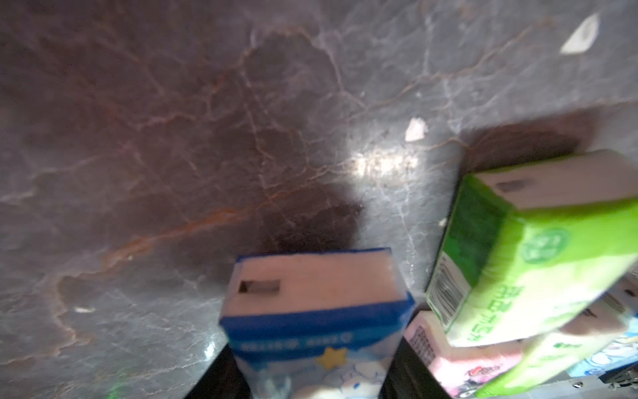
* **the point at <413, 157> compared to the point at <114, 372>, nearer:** the point at <413, 157>
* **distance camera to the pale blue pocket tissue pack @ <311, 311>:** 5.9 centimetres
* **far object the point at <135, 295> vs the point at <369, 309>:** the point at <135, 295>
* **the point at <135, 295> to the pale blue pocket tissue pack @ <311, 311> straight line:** 8.1 centimetres
